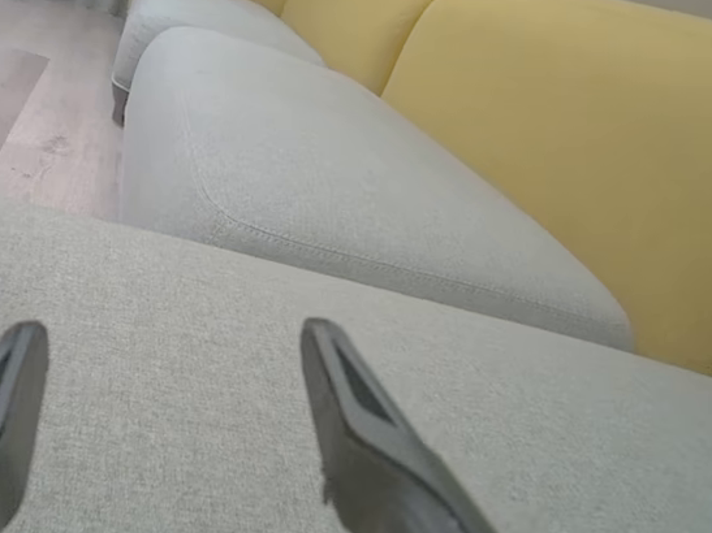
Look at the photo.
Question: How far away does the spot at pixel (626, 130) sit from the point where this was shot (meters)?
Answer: 1.017 meters

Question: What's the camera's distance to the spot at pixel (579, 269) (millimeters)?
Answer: 885 millimeters

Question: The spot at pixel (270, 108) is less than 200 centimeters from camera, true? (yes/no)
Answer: yes

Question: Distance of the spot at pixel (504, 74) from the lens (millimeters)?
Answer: 1307 millimeters

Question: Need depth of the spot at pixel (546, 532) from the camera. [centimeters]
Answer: 30.5 centimeters

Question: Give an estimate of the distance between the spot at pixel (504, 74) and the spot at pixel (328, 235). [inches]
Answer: 30.8 inches

